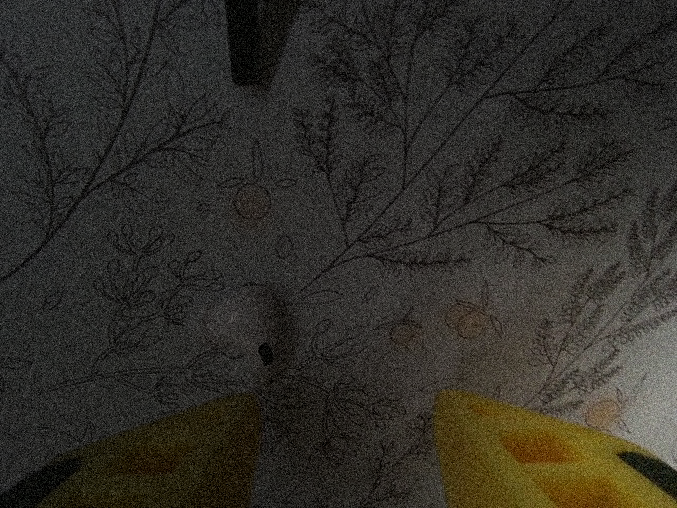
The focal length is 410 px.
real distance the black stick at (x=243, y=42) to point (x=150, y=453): 7.8 cm.
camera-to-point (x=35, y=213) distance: 9.7 cm.
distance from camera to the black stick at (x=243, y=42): 8.0 cm.
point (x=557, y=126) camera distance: 9.8 cm.
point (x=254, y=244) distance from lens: 10.4 cm.
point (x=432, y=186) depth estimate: 10.2 cm.
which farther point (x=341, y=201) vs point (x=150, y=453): Point (x=341, y=201).
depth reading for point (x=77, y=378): 11.5 cm.
